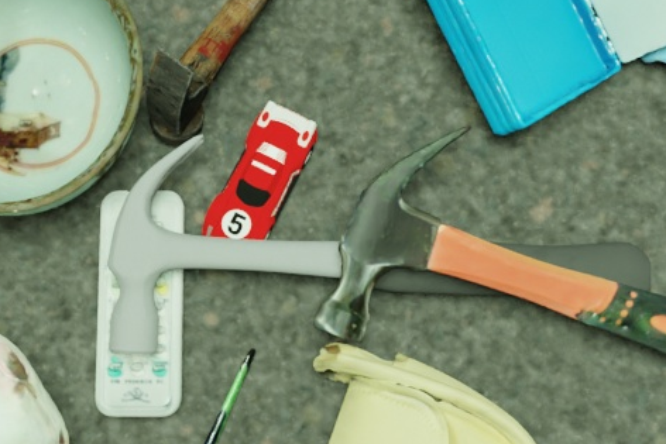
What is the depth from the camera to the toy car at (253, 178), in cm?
77.4
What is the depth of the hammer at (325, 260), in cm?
74.4
